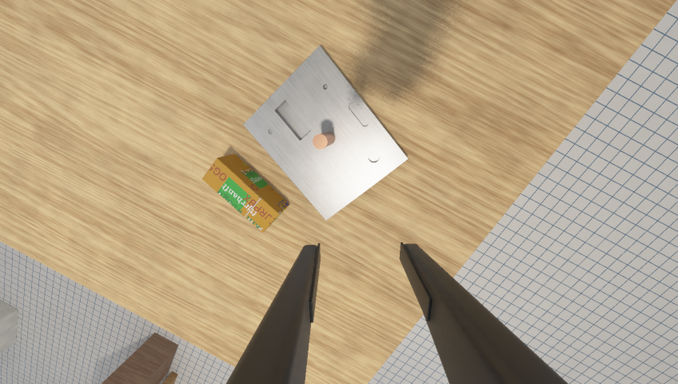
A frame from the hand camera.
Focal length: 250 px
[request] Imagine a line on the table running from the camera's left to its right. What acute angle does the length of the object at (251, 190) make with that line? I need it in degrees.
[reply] 43
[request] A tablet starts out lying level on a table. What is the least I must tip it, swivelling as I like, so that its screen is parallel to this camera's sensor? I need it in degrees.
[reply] 18
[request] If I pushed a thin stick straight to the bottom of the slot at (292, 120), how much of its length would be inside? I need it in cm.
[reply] 1
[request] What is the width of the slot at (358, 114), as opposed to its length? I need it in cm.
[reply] 1
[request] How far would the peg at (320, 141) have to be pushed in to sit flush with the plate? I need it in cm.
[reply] 6
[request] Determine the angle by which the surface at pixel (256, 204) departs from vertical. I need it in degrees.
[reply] 90
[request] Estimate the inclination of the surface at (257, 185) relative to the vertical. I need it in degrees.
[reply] 0
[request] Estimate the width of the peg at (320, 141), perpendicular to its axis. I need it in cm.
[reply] 2
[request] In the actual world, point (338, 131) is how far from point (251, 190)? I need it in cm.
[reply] 16
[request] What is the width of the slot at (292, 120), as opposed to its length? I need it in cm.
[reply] 2
